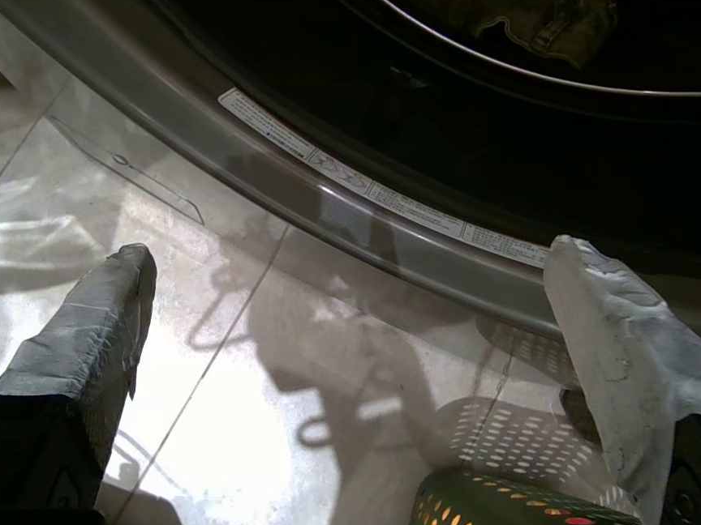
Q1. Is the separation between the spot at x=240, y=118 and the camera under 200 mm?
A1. No

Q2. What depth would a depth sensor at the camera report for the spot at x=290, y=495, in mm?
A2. 610 mm, roughly.

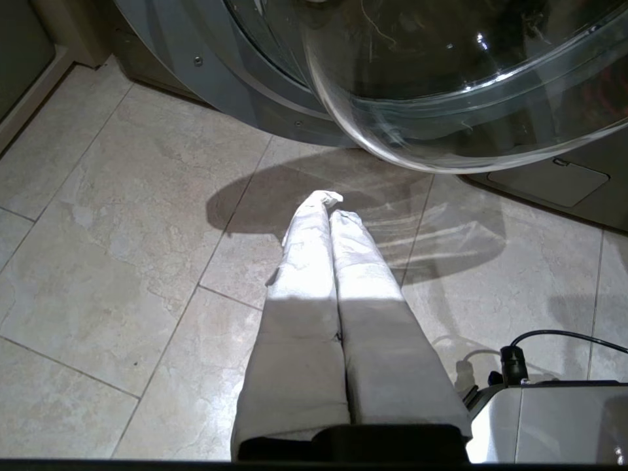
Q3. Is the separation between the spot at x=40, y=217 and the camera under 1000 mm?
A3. Yes

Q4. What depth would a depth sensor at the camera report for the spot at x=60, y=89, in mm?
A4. 882 mm, roughly.

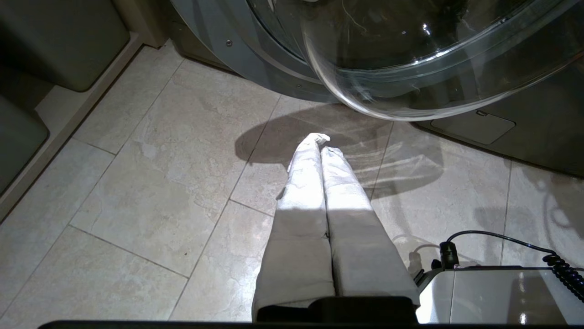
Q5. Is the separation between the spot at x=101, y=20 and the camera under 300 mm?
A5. No

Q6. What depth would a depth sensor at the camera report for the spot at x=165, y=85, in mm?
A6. 883 mm, roughly.

